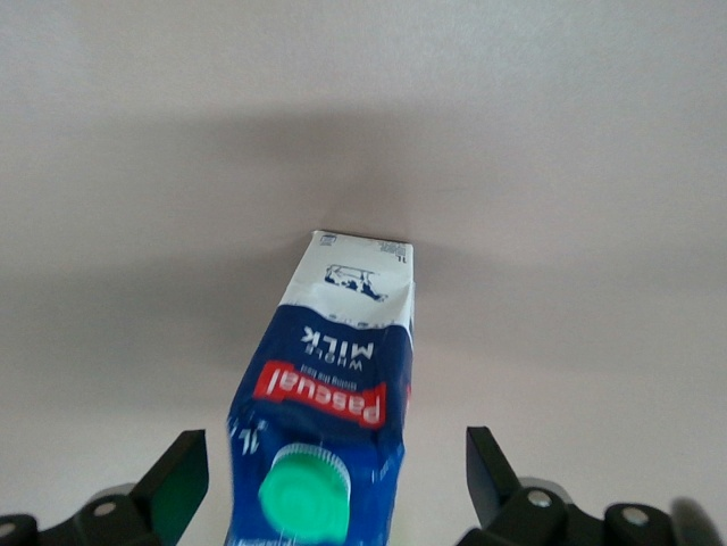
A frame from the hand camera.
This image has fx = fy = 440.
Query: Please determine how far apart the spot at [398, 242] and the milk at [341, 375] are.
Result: 152mm.
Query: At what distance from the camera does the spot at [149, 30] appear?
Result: 277mm.
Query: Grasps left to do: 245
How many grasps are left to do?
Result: 245 grasps
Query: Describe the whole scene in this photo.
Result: A blue and white Pascual whole milk carton with a green cap appears upside down against a plain, pale surface. Dark gripper fingers reach in from the lower left and lower right corners. Soft shadows spread across the surface around the carton.
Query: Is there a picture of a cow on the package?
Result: Yes, there is.
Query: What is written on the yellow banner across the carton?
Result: The banner is red; it says Pascual.
